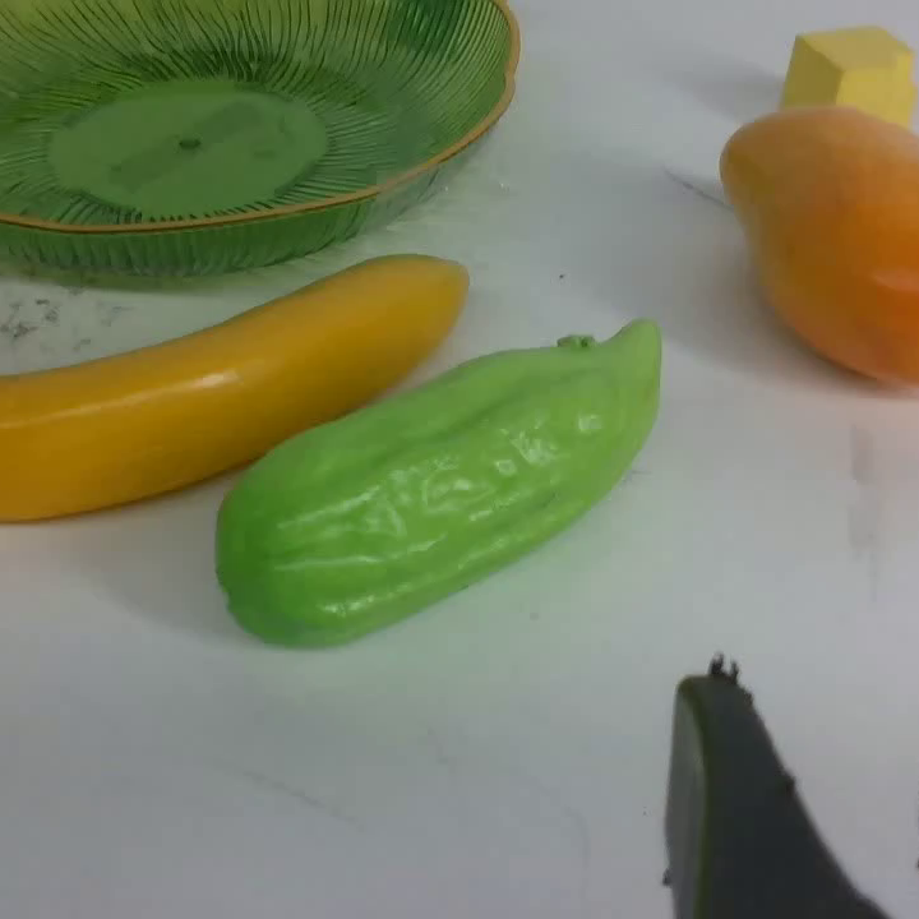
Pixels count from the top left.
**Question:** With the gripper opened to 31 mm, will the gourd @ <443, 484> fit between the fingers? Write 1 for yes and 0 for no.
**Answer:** 0

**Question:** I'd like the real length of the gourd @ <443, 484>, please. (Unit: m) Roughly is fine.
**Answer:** 0.12

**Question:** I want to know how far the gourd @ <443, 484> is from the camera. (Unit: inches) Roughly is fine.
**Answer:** 10

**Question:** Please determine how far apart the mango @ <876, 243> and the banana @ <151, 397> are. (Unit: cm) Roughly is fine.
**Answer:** 19

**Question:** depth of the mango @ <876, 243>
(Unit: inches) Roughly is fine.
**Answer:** 12

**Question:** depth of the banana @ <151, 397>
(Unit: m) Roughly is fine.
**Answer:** 0.29

